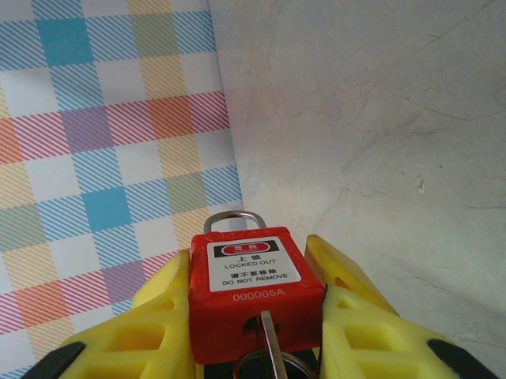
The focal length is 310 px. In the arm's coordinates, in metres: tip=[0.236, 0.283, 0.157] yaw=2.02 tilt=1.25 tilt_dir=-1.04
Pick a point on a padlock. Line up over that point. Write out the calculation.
Padlock: pixel (255, 304)
Where the gripper would land: (339, 283)
Error right in the picture: about 0.007 m, after correcting for the viewing angle (in raw pixels, the point is left of the landing spot)
Error up in the picture: about 0.010 m, after correcting for the viewing angle (in raw pixels, the point is below the landing spot)
Picture right, in the arm's axes = (cos(yaw), sin(yaw)) = (cos(2.02), sin(2.02)) = (-0.434, 0.901)
Picture up, in the arm's axes = (-sin(yaw), cos(yaw)) = (-0.901, -0.434)
Move = error right * picture right + error up * picture up = 0.007 * (-0.434, 0.901) + 0.010 * (-0.901, -0.434) = (-0.012, 0.002) m
Goal = tip + move = (0.236, 0.283) + (-0.012, 0.002) = (0.224, 0.285) m
Length of the move = sqrt((-0.012)^2 + 0.002^2) = 0.012 m
Lined up before moving (within 0.02 m)? 0.012 < 0.02, so yes
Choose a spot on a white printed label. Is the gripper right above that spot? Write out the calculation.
White printed label: pixel (253, 264)
Where the gripper would land: (339, 283)
Error right in the picture: about -0.007 m
Error up in the picture: about 0.010 m
Picture right, in the arm's axes = (cos(yaw), sin(yaw)) = (cos(2.02), sin(2.02)) = (-0.434, 0.901)
Picture up, in the arm's axes = (-sin(yaw), cos(yaw)) = (-0.901, -0.434)
Move = error right * picture right + error up * picture up = -0.007 * (-0.434, 0.901) + 0.010 * (-0.901, -0.434) = (-0.006, -0.011) m
Goal = tip + move = (0.236, 0.283) + (-0.006, -0.011) = (0.230, 0.272) m
Length of the move = sqrt((-0.006)^2 + (-0.011)^2) = 0.013 m
Lined up (within 0.02 m)? 0.013 < 0.02, so yes
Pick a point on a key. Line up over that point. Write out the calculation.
Key: pixel (269, 332)
Where the gripper would land: (339, 283)
Error right in the picture: about 0.013 m, after correcting for the viewing angle (in raw pixels, the point is left of the landing spot)
Error up in the picture: about 0.006 m, after correcting for the viewing angle (in raw pixels, the point is below the landing spot)
Picture right, in the arm's axes = (cos(yaw), sin(yaw)) = (cos(2.02), sin(2.02)) = (-0.434, 0.901)
Picture up, in the arm's axes = (-sin(yaw), cos(yaw)) = (-0.901, -0.434)
Move = error right * picture right + error up * picture up = 0.013 * (-0.434, 0.901) + 0.006 * (-0.901, -0.434) = (-0.011, 0.009) m
Goal = tip + move = (0.236, 0.283) + (-0.011, 0.009) = (0.225, 0.292) m
Length of the move = sqrt((-0.011)^2 + 0.009^2) = 0.014 m
Lined up before moving (within 0.02 m)? 0.014 < 0.02, so yes
